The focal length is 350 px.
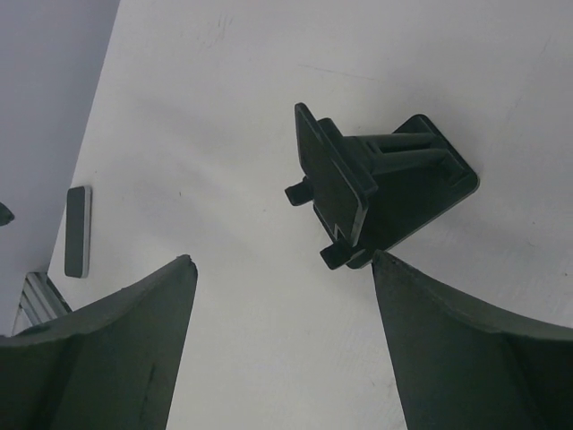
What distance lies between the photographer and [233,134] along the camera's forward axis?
0.38 meters

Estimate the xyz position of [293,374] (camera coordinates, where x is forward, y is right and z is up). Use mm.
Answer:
(309, 5, -138)

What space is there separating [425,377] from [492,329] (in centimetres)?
3.3

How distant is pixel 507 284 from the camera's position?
221 millimetres

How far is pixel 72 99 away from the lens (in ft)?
2.01

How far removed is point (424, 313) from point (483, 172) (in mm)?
179

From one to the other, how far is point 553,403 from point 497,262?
0.20 metres

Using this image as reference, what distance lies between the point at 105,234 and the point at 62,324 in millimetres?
497

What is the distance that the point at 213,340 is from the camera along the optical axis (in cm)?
37.1

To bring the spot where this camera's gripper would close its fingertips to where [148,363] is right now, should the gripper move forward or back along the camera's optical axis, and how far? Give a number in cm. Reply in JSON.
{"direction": "back", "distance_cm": 5.1}

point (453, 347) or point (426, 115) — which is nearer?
point (453, 347)

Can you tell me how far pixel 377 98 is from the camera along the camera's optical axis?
0.927 feet

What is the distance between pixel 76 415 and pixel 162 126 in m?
0.44

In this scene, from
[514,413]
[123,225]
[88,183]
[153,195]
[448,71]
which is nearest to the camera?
[514,413]

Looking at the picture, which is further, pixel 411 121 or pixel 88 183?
pixel 88 183

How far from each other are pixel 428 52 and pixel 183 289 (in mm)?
248

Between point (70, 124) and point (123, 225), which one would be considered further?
point (70, 124)

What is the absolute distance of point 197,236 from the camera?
1.309ft

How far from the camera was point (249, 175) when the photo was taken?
1.174 ft

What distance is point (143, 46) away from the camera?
497 millimetres

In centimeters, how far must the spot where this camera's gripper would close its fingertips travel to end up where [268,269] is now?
18.9

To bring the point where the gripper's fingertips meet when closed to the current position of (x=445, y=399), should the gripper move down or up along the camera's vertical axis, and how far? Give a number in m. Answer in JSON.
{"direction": "down", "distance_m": 0.025}

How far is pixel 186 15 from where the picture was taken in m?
0.44

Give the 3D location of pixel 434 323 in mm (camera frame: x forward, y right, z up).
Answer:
(88, 37, -26)

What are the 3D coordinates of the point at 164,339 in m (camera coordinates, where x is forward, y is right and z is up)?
(0.111, -0.039, -0.038)

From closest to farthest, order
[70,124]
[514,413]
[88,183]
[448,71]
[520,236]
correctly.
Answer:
[514,413], [520,236], [448,71], [88,183], [70,124]

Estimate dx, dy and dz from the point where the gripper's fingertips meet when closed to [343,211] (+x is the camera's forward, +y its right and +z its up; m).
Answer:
(0.048, 0.033, 0.022)
